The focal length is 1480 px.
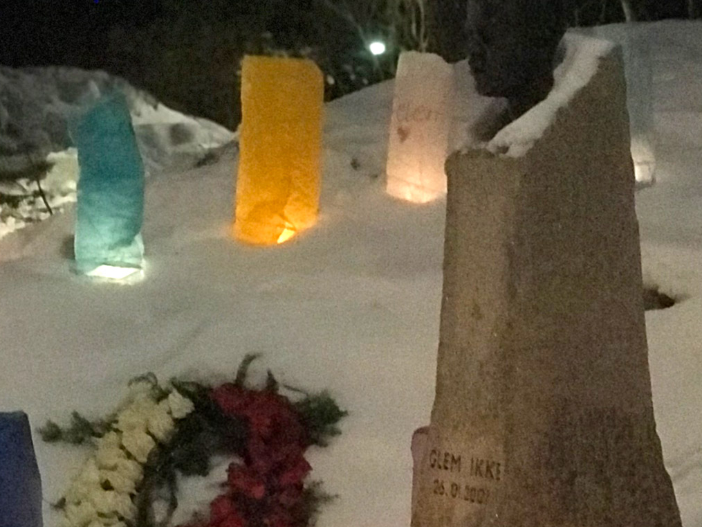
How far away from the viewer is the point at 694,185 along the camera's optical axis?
7.12 metres

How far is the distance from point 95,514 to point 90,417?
0.73 metres

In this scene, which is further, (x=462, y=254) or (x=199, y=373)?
(x=199, y=373)

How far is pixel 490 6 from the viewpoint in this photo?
174 inches

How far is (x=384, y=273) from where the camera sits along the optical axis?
264 inches

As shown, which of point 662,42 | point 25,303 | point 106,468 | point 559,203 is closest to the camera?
point 559,203

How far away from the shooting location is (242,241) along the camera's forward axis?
728 cm

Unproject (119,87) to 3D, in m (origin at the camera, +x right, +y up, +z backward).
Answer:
(-2.35, 1.79, -15.42)

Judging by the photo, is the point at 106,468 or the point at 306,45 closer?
the point at 106,468

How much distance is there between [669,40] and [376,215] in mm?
3755

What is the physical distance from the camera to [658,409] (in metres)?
5.72

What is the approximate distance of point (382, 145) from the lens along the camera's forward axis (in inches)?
332

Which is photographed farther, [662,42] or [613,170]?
[662,42]

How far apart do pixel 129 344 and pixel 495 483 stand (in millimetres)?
2489

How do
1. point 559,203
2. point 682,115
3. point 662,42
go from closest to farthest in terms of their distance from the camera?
point 559,203
point 682,115
point 662,42

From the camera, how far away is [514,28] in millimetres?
4444

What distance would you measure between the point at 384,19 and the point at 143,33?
323cm

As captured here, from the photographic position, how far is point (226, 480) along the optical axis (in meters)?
5.51

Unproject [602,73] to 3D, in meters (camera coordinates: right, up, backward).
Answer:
(0.75, 0.56, -4.38)

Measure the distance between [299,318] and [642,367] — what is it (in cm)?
214

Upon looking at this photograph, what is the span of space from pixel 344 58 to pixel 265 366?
30.2ft

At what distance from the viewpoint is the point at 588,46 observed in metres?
4.50

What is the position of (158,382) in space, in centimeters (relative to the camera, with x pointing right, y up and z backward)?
(-76, -47, -592)
